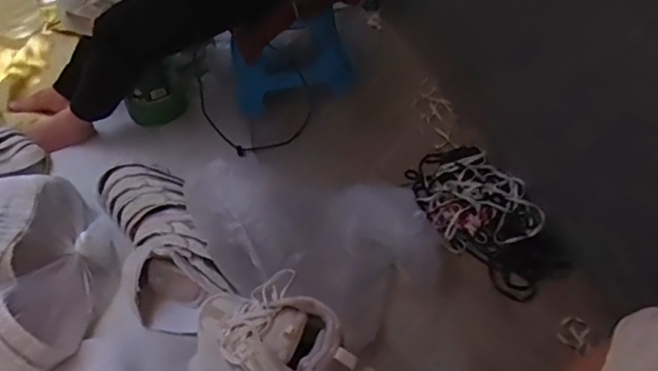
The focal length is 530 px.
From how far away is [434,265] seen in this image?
3.356 feet

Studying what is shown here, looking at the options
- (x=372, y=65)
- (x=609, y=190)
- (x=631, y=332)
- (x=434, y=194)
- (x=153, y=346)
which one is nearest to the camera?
(x=631, y=332)

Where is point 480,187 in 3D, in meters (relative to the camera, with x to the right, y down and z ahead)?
(0.355, 0.004, 1.232)

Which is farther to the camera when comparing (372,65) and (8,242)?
(372,65)

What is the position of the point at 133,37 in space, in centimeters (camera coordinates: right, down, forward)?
(-50.8, -38.5, 136.7)

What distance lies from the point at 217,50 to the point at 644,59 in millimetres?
1290

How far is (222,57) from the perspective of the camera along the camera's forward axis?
63.31 inches

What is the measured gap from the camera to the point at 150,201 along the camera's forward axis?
1.052m

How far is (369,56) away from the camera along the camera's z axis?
1.382 m

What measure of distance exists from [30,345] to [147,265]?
22.8 cm

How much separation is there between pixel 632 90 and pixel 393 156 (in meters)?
0.916

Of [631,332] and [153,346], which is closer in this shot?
[631,332]

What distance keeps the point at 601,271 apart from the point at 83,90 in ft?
4.230

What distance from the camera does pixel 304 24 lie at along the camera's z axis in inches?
53.15

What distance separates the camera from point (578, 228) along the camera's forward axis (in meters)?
0.996

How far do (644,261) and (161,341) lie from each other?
34.92 inches

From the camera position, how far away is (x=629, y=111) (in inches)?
25.82

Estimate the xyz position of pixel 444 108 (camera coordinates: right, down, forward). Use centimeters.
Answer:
(32.7, -21.6, 148.6)

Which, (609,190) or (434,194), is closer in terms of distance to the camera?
(609,190)

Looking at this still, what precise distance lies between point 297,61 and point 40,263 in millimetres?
810

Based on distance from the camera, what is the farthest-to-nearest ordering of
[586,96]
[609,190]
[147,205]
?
[147,205], [609,190], [586,96]

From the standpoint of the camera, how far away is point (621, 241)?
940 mm

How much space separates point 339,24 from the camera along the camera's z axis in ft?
4.492
